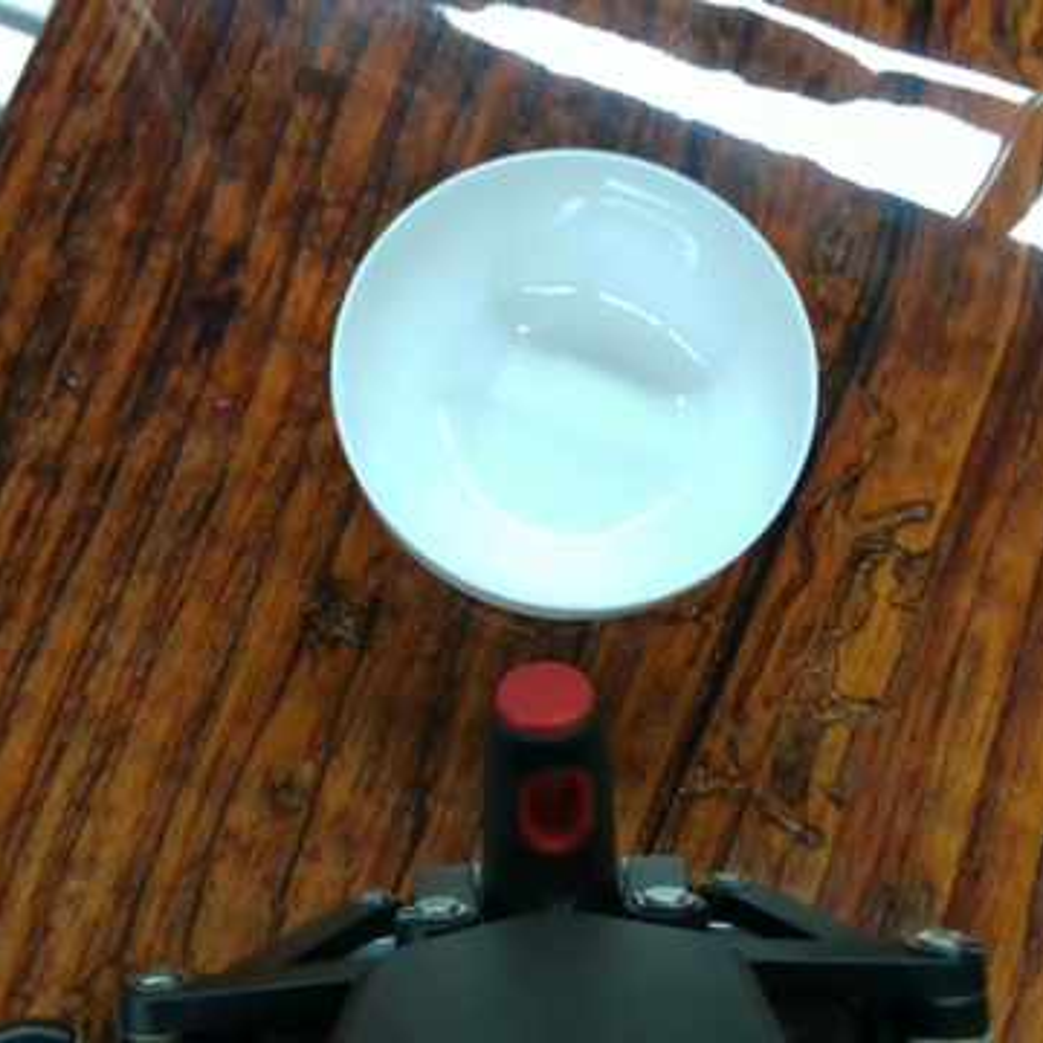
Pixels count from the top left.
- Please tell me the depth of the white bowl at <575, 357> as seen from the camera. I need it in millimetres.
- roughly 480 mm
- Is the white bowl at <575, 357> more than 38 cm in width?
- nope
